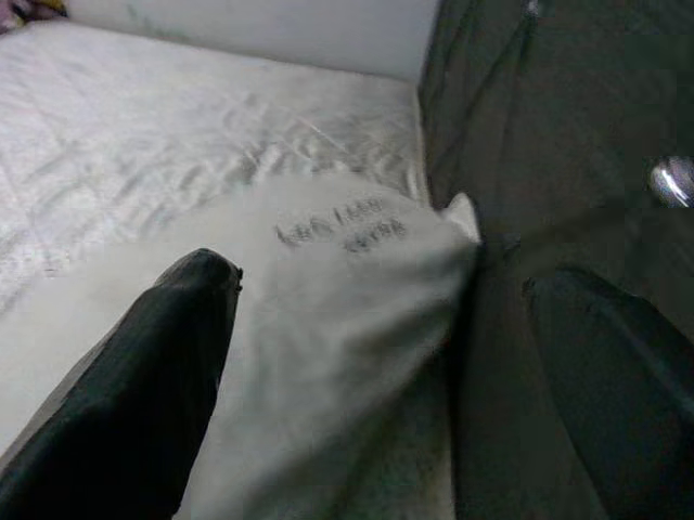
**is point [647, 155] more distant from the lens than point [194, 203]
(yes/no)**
No.

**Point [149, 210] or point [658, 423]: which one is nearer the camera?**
Point [658, 423] is closer.

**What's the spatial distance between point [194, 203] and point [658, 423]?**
They're about 0.689 m apart.

